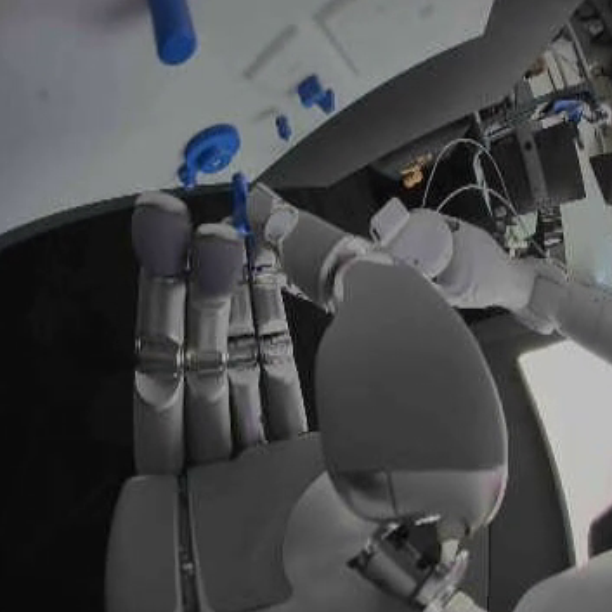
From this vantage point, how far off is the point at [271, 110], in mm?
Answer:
Roughly 210 mm.
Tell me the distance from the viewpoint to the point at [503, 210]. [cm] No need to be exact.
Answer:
90 cm, roughly.
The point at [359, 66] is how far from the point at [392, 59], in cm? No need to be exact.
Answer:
Looks like 4 cm.
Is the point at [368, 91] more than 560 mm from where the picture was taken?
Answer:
no
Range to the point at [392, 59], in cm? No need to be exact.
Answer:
Looks like 19 cm.
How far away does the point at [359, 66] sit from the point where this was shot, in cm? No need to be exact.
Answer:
19 cm or so.
